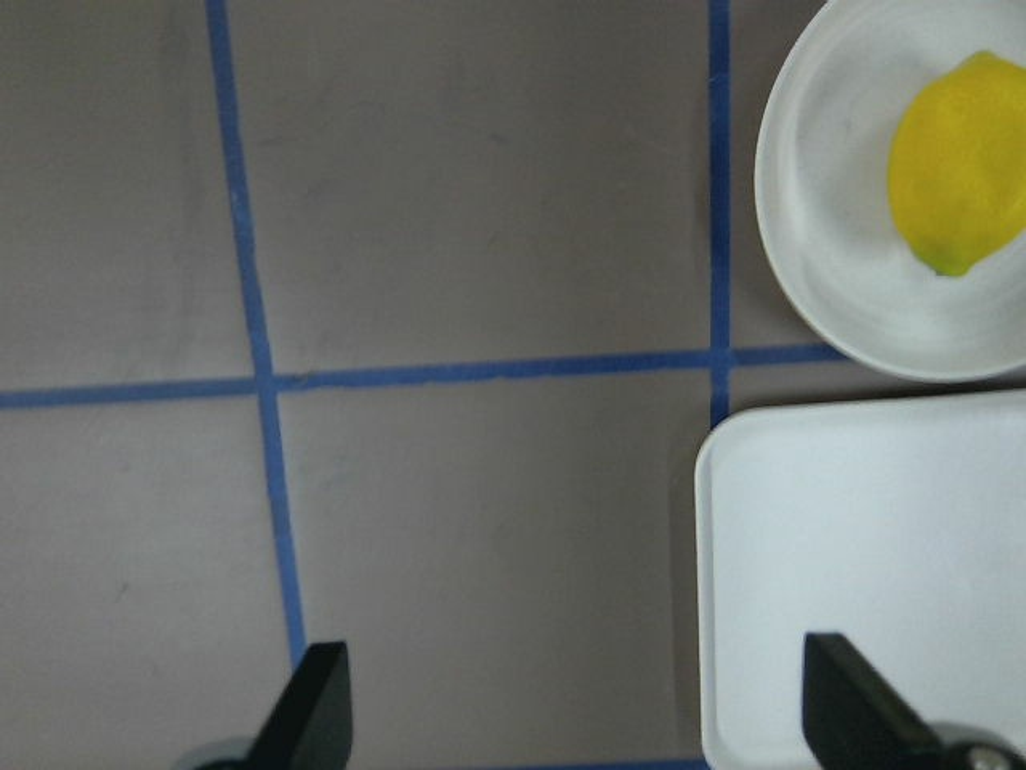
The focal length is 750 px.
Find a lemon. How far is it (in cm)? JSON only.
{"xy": [956, 175], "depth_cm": 30.7}
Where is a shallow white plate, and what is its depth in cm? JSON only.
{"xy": [868, 55], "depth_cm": 34.7}
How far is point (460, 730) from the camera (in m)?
0.43
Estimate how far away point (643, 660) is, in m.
0.42
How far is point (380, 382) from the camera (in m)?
0.39
